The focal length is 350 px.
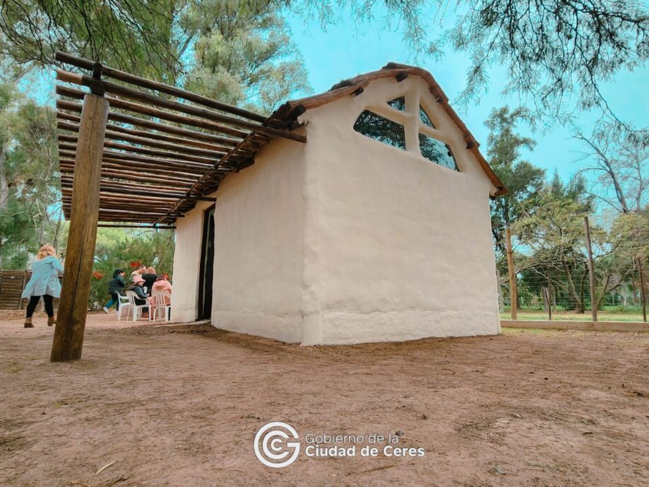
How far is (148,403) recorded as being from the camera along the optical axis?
2.18 meters

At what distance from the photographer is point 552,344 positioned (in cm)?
531

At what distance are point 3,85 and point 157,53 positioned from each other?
18.5 m

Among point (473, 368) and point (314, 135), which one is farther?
point (314, 135)

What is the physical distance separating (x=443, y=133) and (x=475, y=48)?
321cm

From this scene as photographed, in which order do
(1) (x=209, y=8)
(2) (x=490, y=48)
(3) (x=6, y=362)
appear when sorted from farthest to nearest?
(1) (x=209, y=8)
(2) (x=490, y=48)
(3) (x=6, y=362)

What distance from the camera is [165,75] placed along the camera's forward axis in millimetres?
4796

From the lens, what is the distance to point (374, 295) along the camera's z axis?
522 centimetres

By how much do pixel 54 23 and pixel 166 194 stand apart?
13.9ft

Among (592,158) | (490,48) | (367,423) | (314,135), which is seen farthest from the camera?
(592,158)

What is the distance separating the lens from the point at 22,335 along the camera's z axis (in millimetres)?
5492

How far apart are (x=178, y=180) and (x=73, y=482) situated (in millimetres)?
6699

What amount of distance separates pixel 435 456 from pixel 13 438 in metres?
1.96

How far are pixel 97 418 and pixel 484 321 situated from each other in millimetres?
6578

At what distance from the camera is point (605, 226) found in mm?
13705

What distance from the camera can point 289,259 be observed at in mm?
5061

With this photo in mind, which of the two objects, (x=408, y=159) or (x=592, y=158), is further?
(x=592, y=158)

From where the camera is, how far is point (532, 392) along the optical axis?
2.55 metres

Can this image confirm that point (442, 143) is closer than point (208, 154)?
No

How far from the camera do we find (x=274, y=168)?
577 centimetres

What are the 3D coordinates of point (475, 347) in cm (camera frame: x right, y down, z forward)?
(224, 154, 507)

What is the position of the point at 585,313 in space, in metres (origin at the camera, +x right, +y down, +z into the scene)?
(7.84, 2.12, 10.13)

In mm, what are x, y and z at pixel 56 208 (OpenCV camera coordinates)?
(-13874, -1828, 18631)
